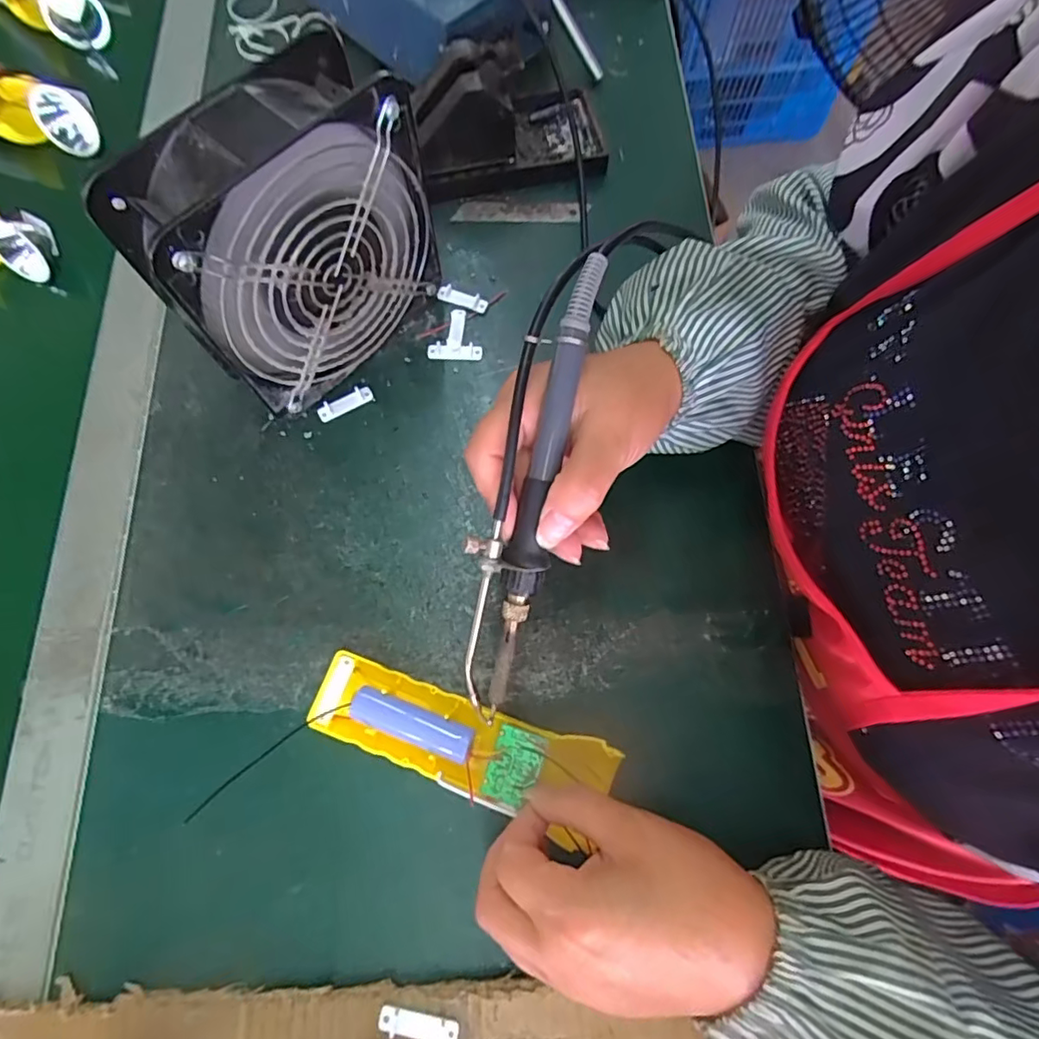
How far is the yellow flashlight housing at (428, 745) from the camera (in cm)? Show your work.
Edge pixels: (315, 693), (609, 793)
Physical size across the view ≈ 15.9 cm
Size in the image = √((609 − 315)² + (793 − 693)²) = 311 px
Focal length ≈ 560 px
Depth = focal length × physical size ÷ size in the image = 560 × 15.9 ÷ 311 = 28.6 cm
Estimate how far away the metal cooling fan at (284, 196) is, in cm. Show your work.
Edge pixels: (151, 289), (406, 82)
Physical size across the view ≈ 18.6 cm
Size in the image = √((406 − 151)² + (289 − 82)²) = 328 px
Depth = focal length × physical size ÷ size in the image = 560 × 18.6 ÷ 328 = 31.8 cm
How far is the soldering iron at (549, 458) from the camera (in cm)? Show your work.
Edge pixels: (582, 257), (489, 716)
Physical size across the view ≈ 20.3 cm
Size in the image = √((582 − 489)² + (716 − 257)²) = 468 px
Depth = focal length × physical size ÷ size in the image = 560 × 20.3 ÷ 468 = 24.3 cm
